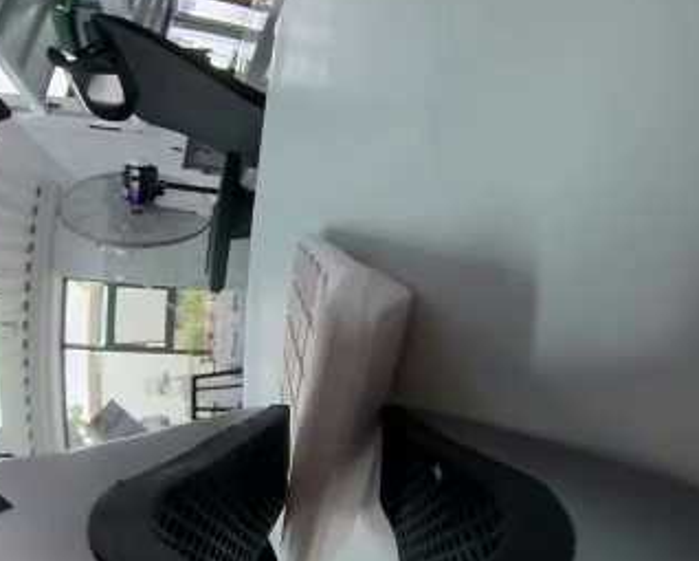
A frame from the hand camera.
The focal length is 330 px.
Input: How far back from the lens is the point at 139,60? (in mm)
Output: 523 millimeters
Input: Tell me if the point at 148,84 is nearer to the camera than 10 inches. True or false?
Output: false
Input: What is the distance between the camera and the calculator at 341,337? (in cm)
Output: 9.7 centimeters
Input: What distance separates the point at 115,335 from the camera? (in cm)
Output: 369.8 centimeters
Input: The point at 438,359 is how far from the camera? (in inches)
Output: 3.9 inches
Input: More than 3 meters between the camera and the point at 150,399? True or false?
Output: true
